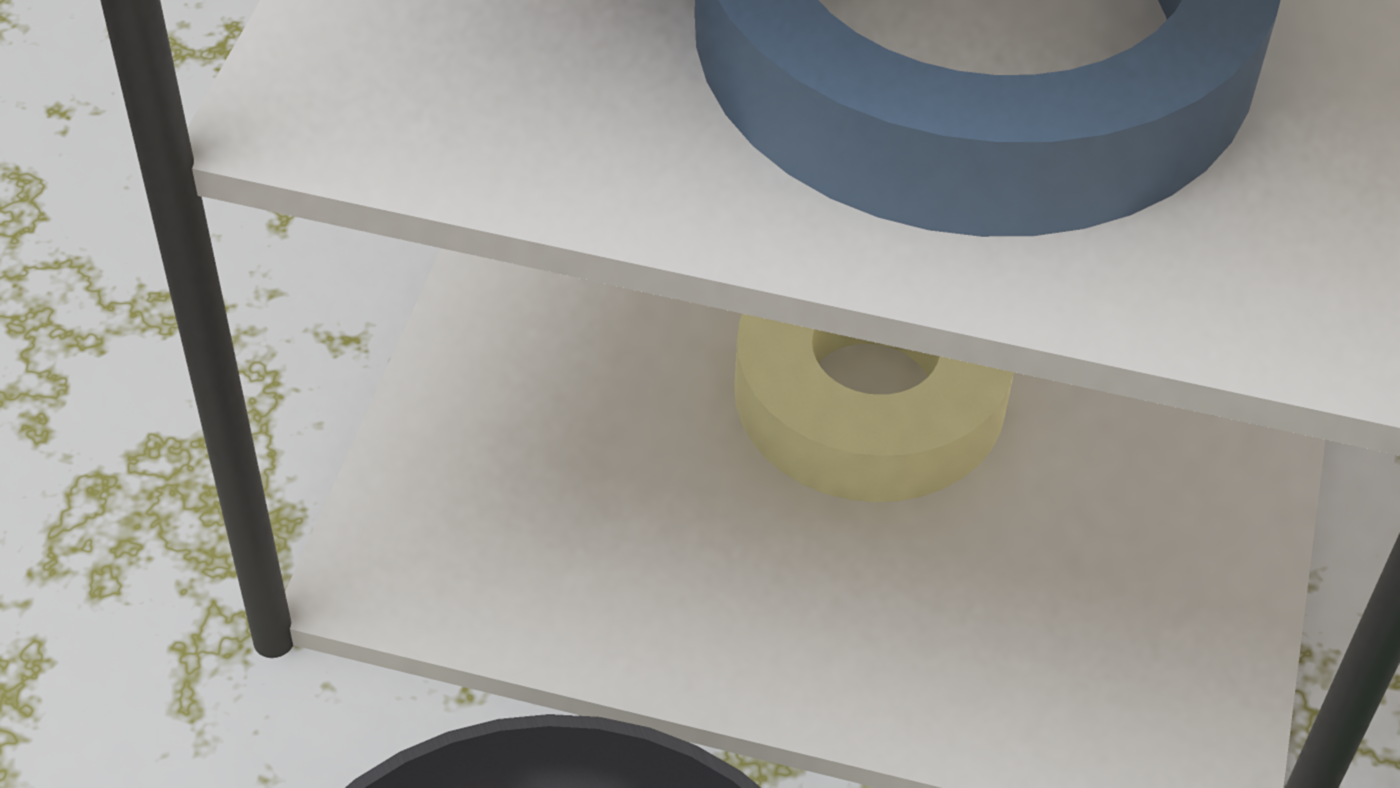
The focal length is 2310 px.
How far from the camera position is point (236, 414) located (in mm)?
475

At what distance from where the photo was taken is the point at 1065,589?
0.554 meters

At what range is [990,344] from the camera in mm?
401

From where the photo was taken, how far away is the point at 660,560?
0.557 metres

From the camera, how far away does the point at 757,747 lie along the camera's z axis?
52.8 centimetres

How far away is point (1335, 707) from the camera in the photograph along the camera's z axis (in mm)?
451

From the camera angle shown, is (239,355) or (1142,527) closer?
(1142,527)

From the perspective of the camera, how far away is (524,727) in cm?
49.6

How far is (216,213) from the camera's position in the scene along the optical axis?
633 millimetres

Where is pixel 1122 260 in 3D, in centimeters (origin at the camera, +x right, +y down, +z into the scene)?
(7.5, -2.4, 41.3)

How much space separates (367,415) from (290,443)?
0.021 metres

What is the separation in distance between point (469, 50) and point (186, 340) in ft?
0.263

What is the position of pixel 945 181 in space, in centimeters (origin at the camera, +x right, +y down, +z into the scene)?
(4.3, -3.7, 40.6)

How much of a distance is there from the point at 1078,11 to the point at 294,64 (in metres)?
0.152

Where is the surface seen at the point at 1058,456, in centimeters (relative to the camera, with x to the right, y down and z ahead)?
(9.0, 1.6, 57.9)

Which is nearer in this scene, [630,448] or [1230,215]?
[1230,215]

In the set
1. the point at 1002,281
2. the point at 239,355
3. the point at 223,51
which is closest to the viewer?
the point at 1002,281

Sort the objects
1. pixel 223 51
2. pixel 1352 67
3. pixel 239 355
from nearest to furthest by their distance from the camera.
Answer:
pixel 1352 67, pixel 239 355, pixel 223 51

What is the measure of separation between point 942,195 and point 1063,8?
6.7 cm

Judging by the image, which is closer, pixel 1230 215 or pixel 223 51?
pixel 1230 215

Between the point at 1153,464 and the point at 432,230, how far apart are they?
233 millimetres

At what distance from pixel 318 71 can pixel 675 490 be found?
0.170m

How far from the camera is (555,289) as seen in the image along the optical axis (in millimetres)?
610
